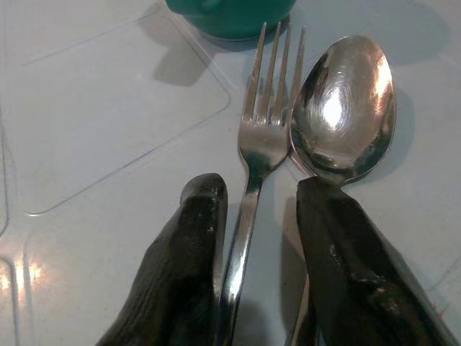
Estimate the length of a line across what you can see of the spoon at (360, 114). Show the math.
Real size ≈ 4.1 cm
Opposite edges: (300, 90), (393, 128)
Size in pixels = sqrt((393 - 300)^2 + (128 - 90)^2) = 100 px
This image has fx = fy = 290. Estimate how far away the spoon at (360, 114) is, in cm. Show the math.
Depth = focal length * real size / size in pixels = 290 * 4.1 / 100 = 11.9 cm
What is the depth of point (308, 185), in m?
0.100
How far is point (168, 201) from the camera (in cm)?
11.3
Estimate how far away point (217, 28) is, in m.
0.147
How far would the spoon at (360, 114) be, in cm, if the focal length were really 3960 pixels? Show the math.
Depth = focal length * real size / size in pixels = 3960 * 4.1 / 100 = 162.4 cm
